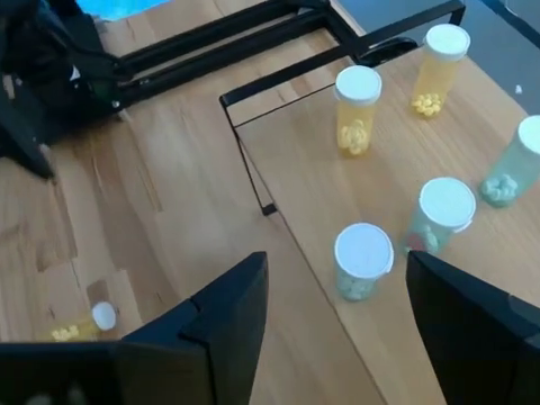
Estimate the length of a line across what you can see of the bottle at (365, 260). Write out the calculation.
Real span ~ 2.6 cm
Edges: (335, 264), (394, 258)
Span in pixels = sqrt((394 - 335)**2 + (264 - 258)**2) = 59 px
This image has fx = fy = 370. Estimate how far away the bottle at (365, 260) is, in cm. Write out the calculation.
Distance = focal length * real span / span in pixels = 370 * 2.6 / 59 = 16.3 cm
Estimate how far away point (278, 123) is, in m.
0.27
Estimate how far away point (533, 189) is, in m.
0.24
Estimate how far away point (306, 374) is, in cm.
32.9
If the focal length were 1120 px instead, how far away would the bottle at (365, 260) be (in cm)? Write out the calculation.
Distance = focal length * real span / span in pixels = 1120 * 2.6 / 59 = 49.4 cm
